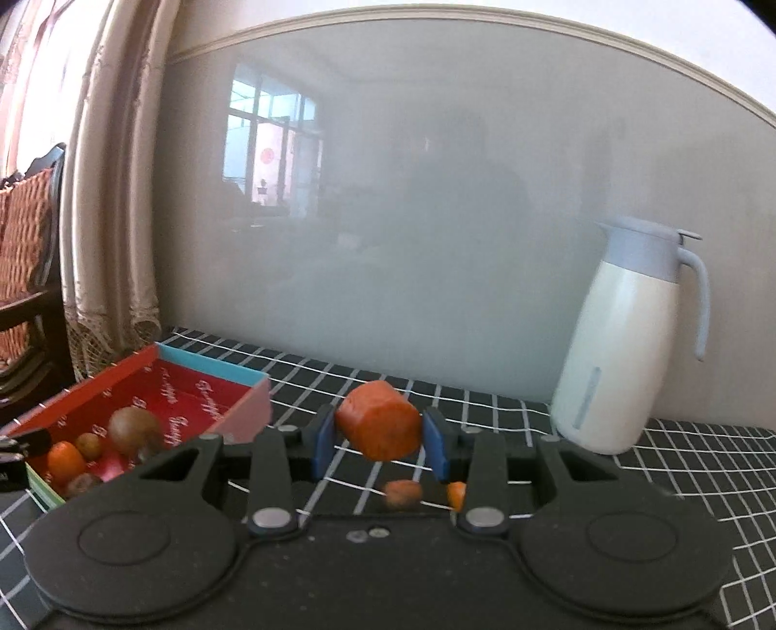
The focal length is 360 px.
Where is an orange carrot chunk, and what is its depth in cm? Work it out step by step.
Pixel: (373, 416)
Opposite edges: (357, 448), (404, 399)
Apparent span = sqrt((404 - 357)**2 + (448 - 399)**2) = 68 px
Physical span ~ 2.4 cm
Distance from the camera = focal length * physical span / apparent span = 360 * 2.4 / 68 = 12.7 cm
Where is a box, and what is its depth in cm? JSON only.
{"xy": [195, 394], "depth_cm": 37.5}
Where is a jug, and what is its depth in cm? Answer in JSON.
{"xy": [615, 366], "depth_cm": 31.4}
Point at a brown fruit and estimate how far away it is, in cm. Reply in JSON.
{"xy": [133, 427], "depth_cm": 25.2}
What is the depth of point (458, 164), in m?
0.414
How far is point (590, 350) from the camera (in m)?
0.337
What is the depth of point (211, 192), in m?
0.521
